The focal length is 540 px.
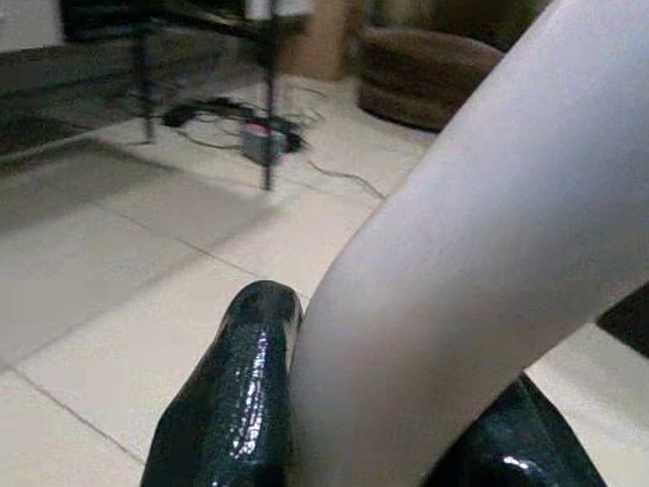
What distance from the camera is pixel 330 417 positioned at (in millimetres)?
62

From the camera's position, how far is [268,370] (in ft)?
0.20

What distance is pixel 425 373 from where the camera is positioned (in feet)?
0.19

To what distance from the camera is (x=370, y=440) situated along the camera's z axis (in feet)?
0.20

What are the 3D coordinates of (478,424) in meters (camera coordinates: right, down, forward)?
(0.017, 0.020, 0.062)

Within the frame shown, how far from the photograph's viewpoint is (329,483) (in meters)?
0.07

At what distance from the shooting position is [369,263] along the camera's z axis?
0.198ft

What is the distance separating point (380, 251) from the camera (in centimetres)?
6.0

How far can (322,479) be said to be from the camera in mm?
65

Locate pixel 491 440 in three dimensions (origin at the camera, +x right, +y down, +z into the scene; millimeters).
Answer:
(18, 21, 60)

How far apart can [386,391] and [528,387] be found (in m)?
0.02

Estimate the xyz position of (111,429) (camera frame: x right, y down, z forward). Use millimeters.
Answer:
(-325, 285, 811)

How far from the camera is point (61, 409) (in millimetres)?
830
